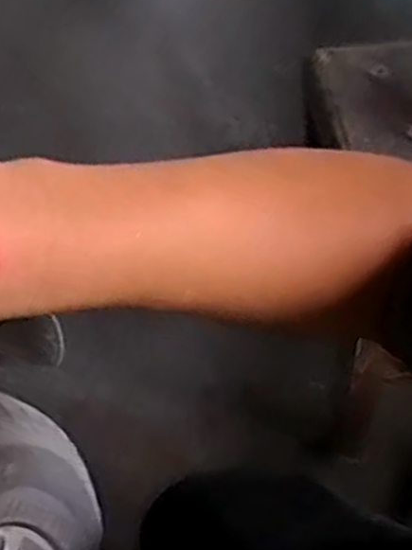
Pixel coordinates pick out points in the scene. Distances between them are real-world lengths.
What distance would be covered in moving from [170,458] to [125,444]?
0.069 m

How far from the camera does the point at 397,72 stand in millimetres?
949

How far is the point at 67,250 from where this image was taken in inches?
10.25

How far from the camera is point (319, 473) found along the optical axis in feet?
3.532

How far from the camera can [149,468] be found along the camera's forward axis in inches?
41.79

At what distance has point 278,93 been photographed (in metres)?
1.549

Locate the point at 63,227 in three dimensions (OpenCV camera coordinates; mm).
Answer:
(-49, -16, 261)

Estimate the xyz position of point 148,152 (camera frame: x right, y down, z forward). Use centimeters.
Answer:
(-11.1, -23.5, 146.7)

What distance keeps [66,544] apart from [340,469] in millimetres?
502

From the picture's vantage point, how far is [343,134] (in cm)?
90.8

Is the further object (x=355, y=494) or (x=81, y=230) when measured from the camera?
(x=355, y=494)

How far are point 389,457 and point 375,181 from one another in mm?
797

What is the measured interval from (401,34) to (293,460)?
1222 millimetres

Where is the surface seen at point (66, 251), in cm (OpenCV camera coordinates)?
(-4.8, -0.8, 26.0)

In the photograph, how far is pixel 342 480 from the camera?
1.082 meters

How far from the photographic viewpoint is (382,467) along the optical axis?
3.540 feet

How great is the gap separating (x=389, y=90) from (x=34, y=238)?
787 mm

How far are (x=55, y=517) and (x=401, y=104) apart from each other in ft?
2.123

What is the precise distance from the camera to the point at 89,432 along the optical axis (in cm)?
103.8
